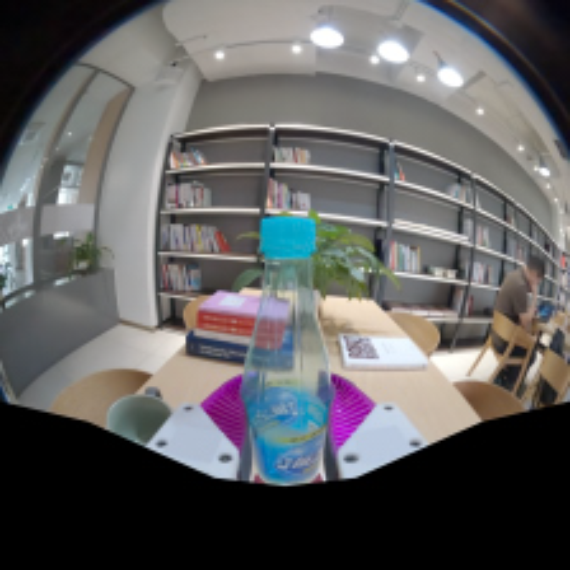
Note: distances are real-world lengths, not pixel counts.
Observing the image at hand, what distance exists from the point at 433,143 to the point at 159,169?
3071 mm

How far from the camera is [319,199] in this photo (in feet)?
6.609

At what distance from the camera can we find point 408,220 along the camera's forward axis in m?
1.961

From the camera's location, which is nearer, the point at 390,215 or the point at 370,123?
the point at 390,215

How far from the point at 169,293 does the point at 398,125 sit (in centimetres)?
310.6

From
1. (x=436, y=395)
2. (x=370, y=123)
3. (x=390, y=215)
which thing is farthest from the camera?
(x=370, y=123)

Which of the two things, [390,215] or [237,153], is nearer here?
[390,215]

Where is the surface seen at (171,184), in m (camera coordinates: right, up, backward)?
(-1.161, 1.017, -1.884)

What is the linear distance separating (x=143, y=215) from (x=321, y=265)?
2005mm

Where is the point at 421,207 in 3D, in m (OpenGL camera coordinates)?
(1.423, 0.809, -1.921)

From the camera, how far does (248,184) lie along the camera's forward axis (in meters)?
2.021

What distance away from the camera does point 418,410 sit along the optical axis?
0.313 m

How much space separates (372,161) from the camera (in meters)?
1.882

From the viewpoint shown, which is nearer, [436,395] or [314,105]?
[436,395]

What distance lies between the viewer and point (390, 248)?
1.868 metres

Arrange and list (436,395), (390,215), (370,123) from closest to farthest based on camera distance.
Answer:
(436,395), (390,215), (370,123)

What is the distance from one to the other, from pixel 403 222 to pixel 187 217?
2.138m

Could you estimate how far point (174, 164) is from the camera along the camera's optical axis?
5.951 ft

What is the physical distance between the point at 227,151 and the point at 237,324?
7.050ft

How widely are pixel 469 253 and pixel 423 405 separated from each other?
2537 mm

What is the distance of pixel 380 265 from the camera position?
2.141ft

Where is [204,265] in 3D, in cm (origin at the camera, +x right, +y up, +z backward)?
(-85.3, 19.4, -223.7)

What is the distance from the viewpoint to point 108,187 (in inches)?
67.67
